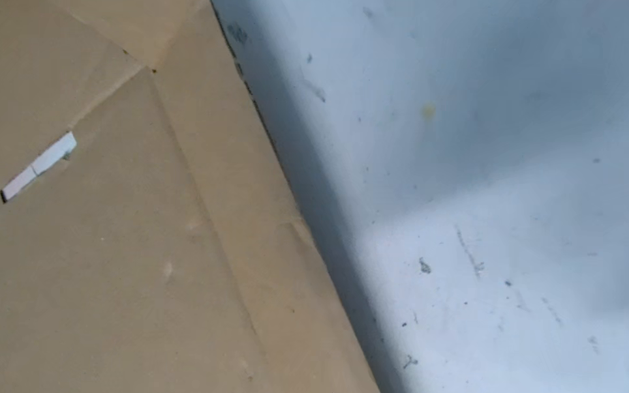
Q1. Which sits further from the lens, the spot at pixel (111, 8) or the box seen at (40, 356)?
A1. The box seen at (40, 356)

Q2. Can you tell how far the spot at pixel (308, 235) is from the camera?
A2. 6.0 inches

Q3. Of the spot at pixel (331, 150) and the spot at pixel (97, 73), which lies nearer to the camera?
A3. The spot at pixel (331, 150)

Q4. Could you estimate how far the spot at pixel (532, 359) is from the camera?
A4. 4.9 inches

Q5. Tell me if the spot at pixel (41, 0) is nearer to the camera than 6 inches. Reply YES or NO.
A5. NO

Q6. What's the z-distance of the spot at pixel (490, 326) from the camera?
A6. 5.1 inches

